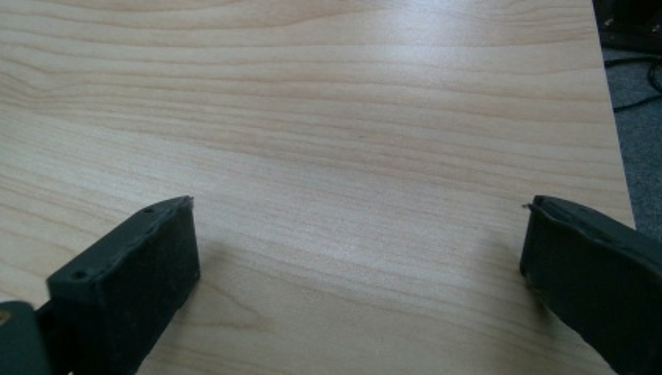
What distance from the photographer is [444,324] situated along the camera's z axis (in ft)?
0.362

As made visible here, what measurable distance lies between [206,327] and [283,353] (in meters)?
0.027

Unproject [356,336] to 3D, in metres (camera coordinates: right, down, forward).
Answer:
(0.009, 0.048, 0.110)

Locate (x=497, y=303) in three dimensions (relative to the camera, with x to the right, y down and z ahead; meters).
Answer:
(0.056, 0.039, 0.113)

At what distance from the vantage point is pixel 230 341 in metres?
0.110

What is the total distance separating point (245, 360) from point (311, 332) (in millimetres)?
22

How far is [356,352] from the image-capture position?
108 millimetres

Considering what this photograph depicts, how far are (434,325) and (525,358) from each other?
2.9 cm

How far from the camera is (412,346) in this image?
0.108 metres

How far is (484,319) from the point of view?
0.363 ft

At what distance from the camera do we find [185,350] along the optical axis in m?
0.109

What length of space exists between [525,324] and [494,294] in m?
0.013

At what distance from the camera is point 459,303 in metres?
0.113

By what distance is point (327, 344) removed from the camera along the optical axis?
10.9 cm

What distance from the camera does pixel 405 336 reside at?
0.358 feet

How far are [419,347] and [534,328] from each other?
38 mm

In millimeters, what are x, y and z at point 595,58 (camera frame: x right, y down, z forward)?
(125, -61, 158)
